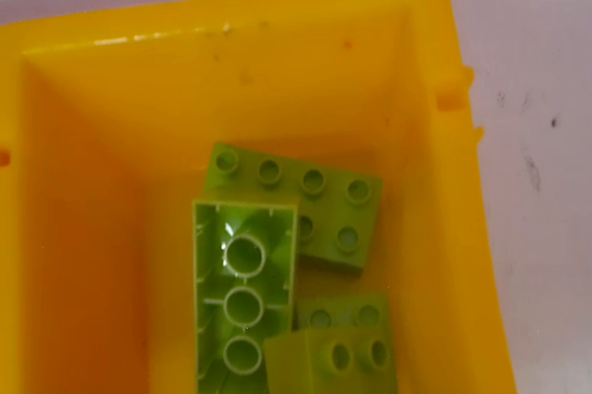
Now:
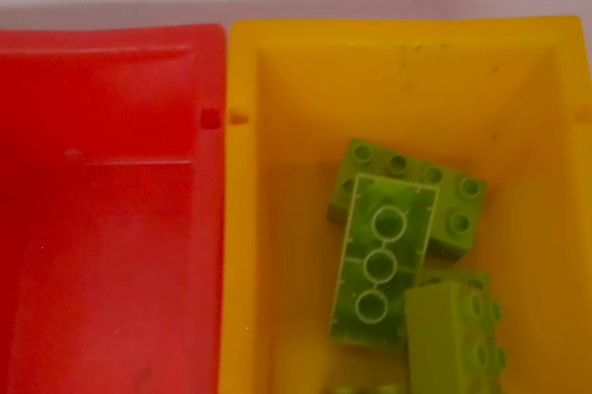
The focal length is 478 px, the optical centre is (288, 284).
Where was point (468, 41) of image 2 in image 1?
[295, 13]
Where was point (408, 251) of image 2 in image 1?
[273, 285]
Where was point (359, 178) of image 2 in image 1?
[197, 204]
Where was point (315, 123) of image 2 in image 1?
[156, 134]
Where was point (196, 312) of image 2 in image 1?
out of view
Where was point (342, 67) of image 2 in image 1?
[145, 68]
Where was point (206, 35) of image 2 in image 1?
out of view
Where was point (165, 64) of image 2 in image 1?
out of view
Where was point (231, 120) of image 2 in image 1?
out of view
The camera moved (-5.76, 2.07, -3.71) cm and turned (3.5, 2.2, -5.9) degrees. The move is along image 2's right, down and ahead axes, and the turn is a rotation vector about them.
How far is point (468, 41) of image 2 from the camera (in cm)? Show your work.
In image 1: (295, 13)
Lens distortion: small, but non-square pixels can throw off triangulation
Depth by eye ≈ 16.1 cm
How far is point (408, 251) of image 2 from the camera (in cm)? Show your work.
In image 1: (273, 285)
Lens distortion: small
Corrected for the turn = (273, 285) rotated by (-3.5, -2.2, 5.9) degrees = (253, 312)
Shift in x = 253 − 408 = -155 px
Pixels from centre = 253 − 288 = -35 px
Depth = (focal length × move right − pixels from centre × move ahead) / shift = (478 × (-5.76) − (-35) × (-3.71)) / (-155) = (-2753.28 − 129.85) / (-155) = -2883.13 / (-155) = 18.6 cm
